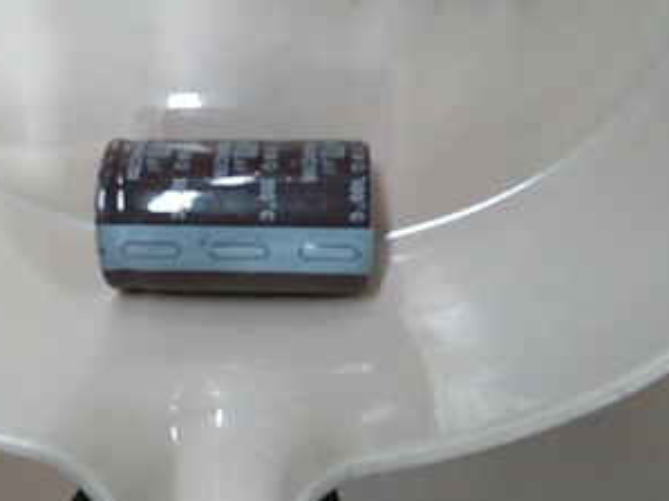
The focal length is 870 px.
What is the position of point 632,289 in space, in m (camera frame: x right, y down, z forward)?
(0.054, 0.007, 0.164)

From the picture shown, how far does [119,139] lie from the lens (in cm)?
18.3

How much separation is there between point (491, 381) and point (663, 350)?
0.03m

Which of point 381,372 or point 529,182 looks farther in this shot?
point 529,182

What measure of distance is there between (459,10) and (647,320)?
0.254ft

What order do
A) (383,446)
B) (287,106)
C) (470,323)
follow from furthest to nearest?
(287,106)
(470,323)
(383,446)

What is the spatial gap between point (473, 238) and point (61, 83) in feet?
0.32

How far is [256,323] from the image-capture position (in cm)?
18.1

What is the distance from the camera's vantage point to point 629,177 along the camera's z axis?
18.1 cm

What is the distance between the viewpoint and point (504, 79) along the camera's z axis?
0.19 metres

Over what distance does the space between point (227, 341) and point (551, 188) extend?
7.7 cm

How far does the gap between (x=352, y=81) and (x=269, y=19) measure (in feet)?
0.08

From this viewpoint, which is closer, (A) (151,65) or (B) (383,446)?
(B) (383,446)

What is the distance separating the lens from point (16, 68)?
0.612 feet

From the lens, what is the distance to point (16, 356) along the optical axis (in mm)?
161

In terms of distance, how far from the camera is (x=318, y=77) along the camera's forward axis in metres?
0.19

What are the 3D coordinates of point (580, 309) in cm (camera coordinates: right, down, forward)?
(4.6, 1.1, 16.7)

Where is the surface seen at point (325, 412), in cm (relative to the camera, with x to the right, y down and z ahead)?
(-0.2, 3.0, 16.3)

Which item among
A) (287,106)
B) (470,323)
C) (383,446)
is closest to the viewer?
(383,446)

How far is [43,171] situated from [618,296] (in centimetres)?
12.4

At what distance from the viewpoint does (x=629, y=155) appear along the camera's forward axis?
0.603ft

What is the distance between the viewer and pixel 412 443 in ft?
0.51

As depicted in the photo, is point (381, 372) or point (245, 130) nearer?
point (381, 372)
